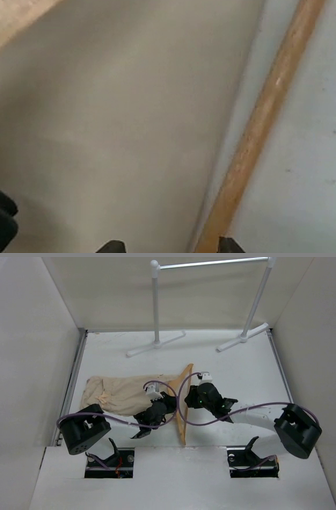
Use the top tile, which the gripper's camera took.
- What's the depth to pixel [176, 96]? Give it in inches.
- ~8 inches.
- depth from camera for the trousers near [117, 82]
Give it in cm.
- ~20 centimetres.
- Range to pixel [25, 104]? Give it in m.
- ~0.21 metres.
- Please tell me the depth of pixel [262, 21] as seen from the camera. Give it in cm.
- ~20 centimetres.
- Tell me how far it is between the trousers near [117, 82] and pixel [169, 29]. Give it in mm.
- ~30 millimetres.
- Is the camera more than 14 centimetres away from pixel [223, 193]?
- Yes.
